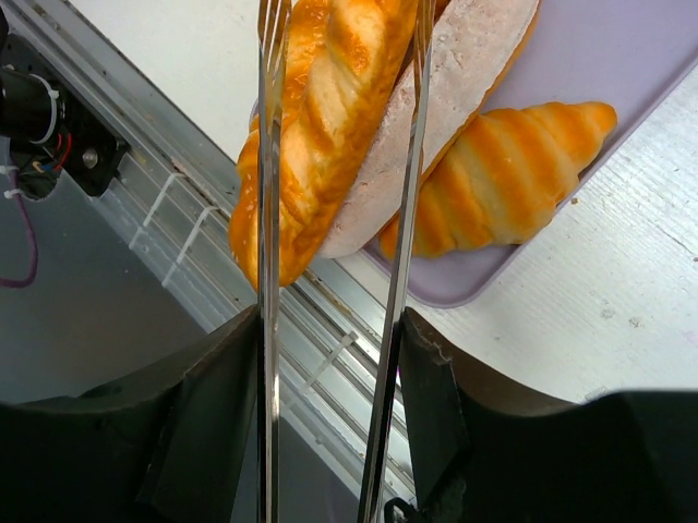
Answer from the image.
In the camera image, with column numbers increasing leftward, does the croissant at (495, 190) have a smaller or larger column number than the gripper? Smaller
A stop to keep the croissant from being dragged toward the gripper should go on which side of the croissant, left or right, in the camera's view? Left
